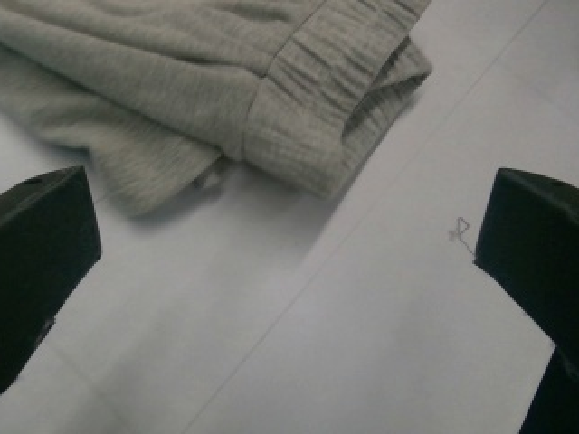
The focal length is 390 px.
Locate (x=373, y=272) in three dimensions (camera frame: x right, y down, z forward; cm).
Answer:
(3.9, 2.6, 18.8)

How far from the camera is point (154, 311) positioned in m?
0.154

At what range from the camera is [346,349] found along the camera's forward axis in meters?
0.169

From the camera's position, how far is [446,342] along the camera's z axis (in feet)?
0.602

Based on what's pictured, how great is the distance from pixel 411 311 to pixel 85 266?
14.7 cm

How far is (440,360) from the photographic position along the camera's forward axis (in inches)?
7.06

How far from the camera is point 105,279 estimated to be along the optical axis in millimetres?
153

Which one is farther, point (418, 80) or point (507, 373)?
point (418, 80)

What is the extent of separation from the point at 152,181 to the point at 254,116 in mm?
50

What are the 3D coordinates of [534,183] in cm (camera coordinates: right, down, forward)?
(4.7, -0.6, 7.9)

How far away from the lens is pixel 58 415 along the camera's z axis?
5.17 inches

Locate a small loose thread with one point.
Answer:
(462, 234)

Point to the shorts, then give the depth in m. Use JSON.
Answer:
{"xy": [174, 82], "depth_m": 0.156}

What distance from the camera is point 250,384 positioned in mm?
153

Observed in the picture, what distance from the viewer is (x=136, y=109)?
160mm

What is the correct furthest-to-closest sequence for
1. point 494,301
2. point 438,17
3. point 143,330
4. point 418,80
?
point 438,17, point 418,80, point 494,301, point 143,330

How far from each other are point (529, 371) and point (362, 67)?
15.8cm

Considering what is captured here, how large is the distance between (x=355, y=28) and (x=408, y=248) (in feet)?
0.350

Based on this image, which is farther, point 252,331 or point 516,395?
point 516,395
